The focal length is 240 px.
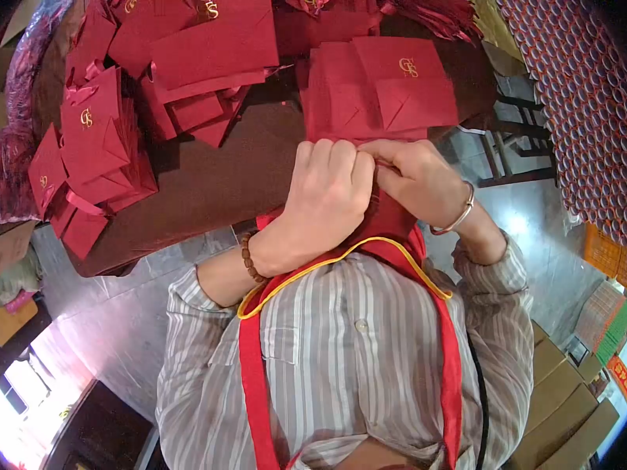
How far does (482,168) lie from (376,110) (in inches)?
34.59

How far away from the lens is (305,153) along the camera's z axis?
0.658 feet

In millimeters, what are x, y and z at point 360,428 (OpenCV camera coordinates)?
(33, 130, 122)

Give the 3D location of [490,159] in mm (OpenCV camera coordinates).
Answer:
(680, -289, 705)

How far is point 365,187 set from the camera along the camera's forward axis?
7.38 inches

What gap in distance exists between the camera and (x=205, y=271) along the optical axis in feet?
0.844

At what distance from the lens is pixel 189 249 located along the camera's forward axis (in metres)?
0.931

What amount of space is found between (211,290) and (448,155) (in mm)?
952

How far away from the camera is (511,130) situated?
2.238 ft

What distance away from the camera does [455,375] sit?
136mm

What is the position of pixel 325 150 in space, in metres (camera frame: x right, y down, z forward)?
(0.010, -0.071, 0.194)

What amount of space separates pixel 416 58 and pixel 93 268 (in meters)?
0.713

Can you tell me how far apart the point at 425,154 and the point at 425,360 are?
0.537 ft

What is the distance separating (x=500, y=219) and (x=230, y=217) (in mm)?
1177

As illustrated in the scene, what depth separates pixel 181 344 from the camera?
210 millimetres

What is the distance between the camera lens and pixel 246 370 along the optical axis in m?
0.162

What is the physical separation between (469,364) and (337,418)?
0.122 metres

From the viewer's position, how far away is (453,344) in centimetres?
15.5
